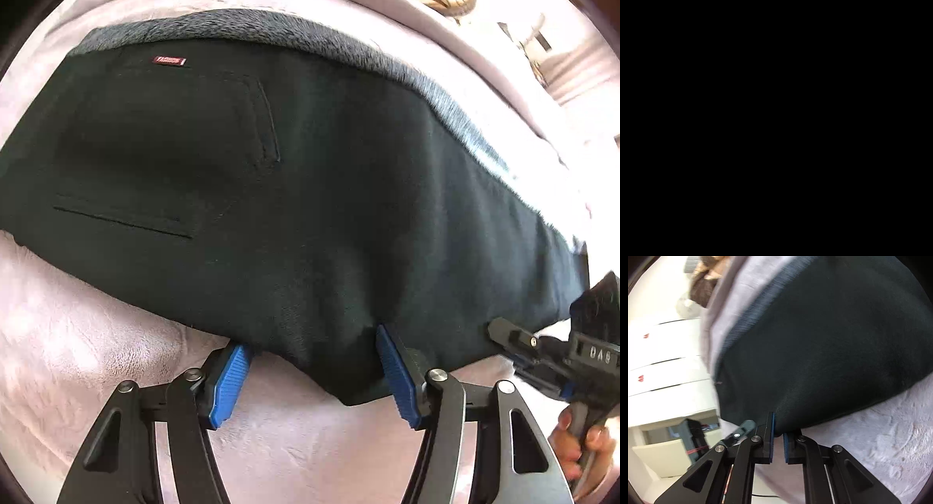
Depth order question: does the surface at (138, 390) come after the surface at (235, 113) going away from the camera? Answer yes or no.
No
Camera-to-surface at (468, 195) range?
The depth is 0.135 metres.
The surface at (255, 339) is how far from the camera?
Its depth is about 0.094 metres.
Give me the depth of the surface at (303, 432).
I'd say 0.102 metres.
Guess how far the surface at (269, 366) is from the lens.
I'd say 0.106 metres.
